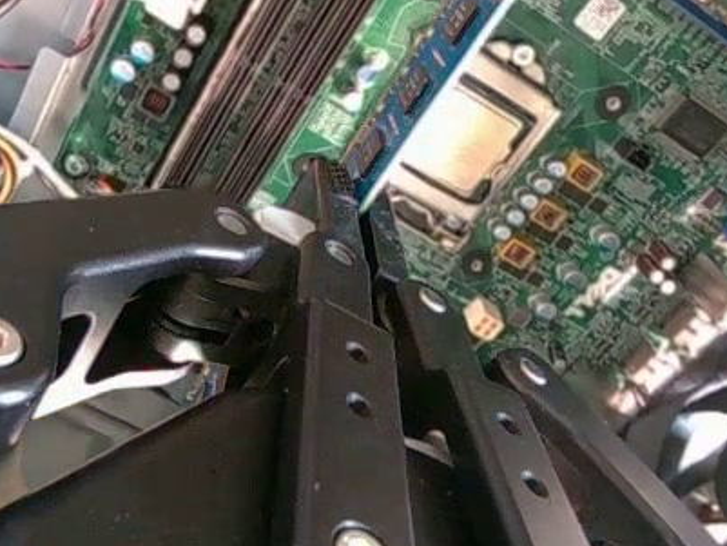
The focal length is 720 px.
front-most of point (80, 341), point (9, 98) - point (80, 341)
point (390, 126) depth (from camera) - 16.4 cm
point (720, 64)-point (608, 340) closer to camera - point (720, 64)
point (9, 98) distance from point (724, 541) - 27.6 cm
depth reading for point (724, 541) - 22.0 cm
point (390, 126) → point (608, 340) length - 17.9 cm
